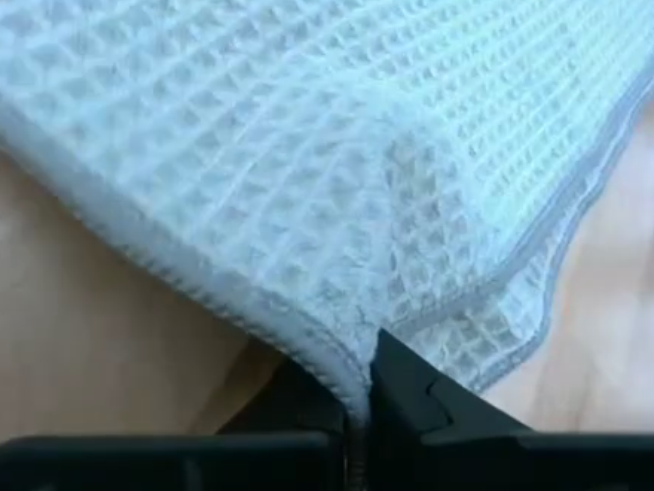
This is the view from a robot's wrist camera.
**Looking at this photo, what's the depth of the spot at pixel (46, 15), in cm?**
8.0 cm

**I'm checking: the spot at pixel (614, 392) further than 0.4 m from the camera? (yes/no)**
no

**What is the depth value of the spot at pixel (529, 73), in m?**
0.178 m

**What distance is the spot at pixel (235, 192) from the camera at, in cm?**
9.4 cm

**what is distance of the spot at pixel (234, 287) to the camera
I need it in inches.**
3.4 in

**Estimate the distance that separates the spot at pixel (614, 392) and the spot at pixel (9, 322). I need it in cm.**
19.9 cm

